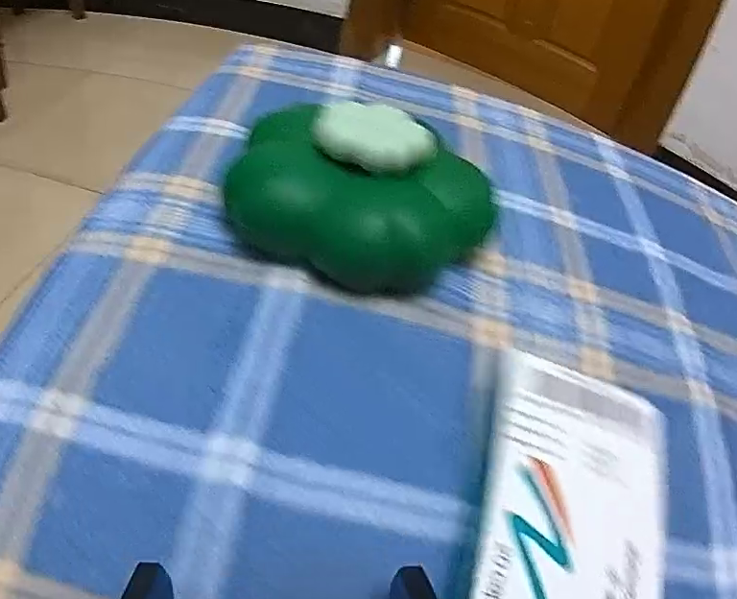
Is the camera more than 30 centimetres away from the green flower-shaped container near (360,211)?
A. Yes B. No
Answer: B
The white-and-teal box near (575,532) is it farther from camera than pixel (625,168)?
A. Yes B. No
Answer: B
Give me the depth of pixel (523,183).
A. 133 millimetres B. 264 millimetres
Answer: B
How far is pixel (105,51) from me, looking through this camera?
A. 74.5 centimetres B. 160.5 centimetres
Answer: B
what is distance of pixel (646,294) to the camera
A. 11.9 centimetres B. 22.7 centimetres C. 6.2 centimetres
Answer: B
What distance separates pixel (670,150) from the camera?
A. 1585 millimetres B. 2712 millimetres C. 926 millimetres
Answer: A
